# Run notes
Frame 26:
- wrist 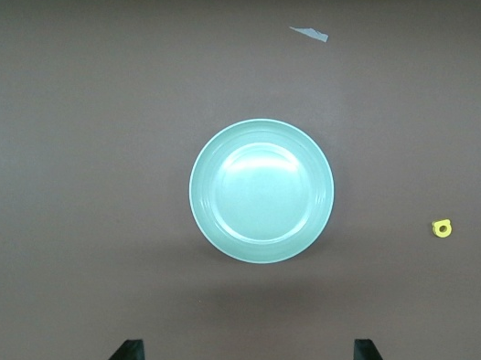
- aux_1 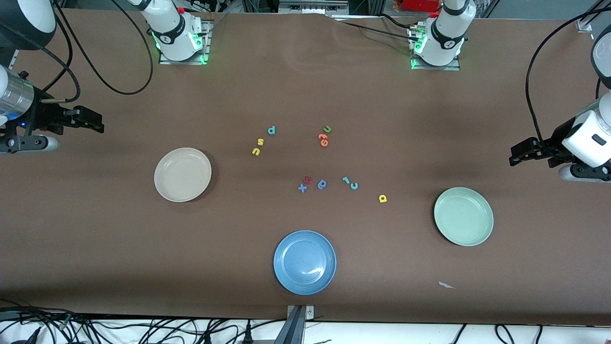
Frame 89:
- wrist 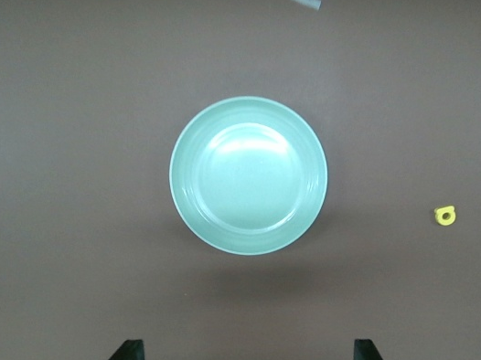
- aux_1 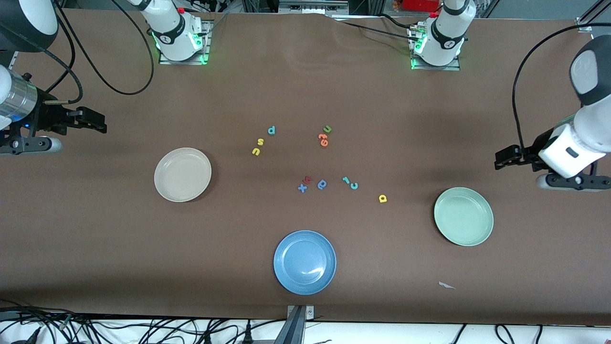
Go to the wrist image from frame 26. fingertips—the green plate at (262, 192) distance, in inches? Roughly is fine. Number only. 14
